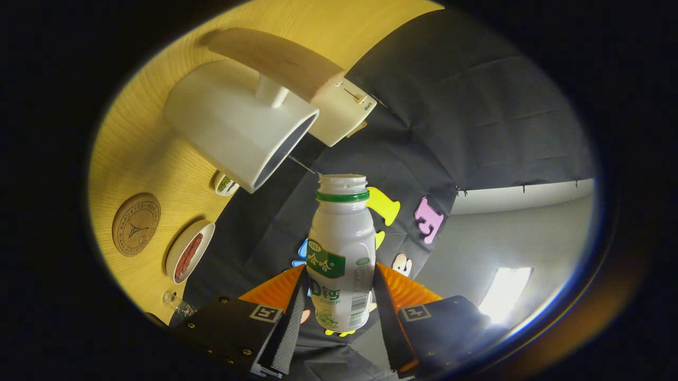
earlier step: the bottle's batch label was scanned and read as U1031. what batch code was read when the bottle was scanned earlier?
U1031
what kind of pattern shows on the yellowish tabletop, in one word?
woodgrain
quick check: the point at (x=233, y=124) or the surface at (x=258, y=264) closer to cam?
the point at (x=233, y=124)
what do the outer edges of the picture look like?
black, with a rounded fisheye border
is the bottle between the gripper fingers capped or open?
it's open, with no cap on top.
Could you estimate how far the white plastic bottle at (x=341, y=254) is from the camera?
4.0 inches
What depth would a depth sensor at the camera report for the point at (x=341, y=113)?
16.6 inches
